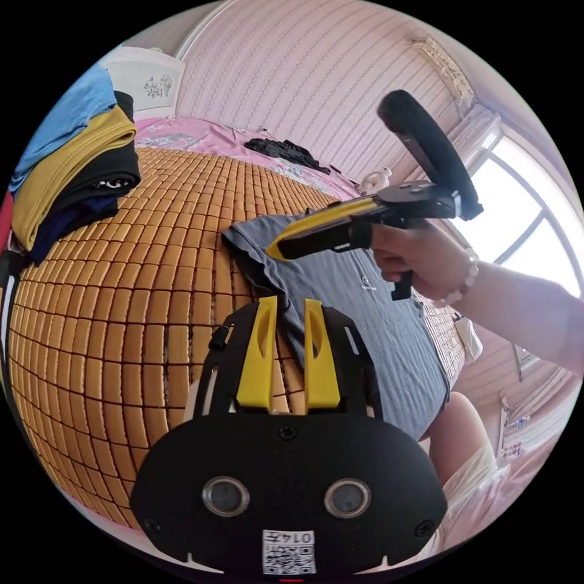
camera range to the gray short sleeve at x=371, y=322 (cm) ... 34
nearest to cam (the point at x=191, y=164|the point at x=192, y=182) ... point at x=192, y=182
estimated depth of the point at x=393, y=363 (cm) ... 31
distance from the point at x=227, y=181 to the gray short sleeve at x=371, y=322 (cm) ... 52
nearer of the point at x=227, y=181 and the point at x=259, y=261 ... point at x=259, y=261
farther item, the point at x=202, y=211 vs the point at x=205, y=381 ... point at x=202, y=211
